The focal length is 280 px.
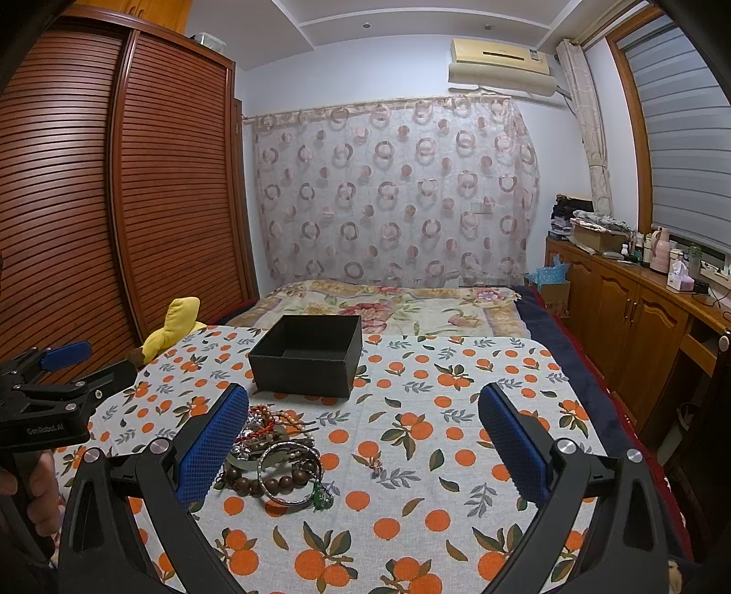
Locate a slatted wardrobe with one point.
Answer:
(114, 205)

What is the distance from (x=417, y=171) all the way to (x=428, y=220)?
0.401 meters

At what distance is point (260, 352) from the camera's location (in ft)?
1.201

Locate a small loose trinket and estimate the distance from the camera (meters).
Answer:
(375,463), 0.242 meters

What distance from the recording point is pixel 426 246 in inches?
84.29

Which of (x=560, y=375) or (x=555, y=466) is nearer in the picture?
(x=555, y=466)

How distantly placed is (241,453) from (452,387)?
26.0cm

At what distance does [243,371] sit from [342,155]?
205.1cm

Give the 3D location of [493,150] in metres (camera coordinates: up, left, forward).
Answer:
(1.211, -0.992, 1.742)

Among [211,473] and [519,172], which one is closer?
[211,473]

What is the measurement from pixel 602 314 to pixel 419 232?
4.787ft

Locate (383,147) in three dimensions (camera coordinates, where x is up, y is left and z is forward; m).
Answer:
(1.239, -0.151, 1.914)

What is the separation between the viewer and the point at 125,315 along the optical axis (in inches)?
28.27

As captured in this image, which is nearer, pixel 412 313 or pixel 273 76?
pixel 412 313

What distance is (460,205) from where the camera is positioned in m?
1.972

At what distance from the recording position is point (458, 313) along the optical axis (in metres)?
1.233

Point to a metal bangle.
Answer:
[288, 475]

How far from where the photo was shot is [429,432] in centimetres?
27.3

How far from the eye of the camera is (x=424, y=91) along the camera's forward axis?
168.6 cm

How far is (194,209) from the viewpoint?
101.5 centimetres
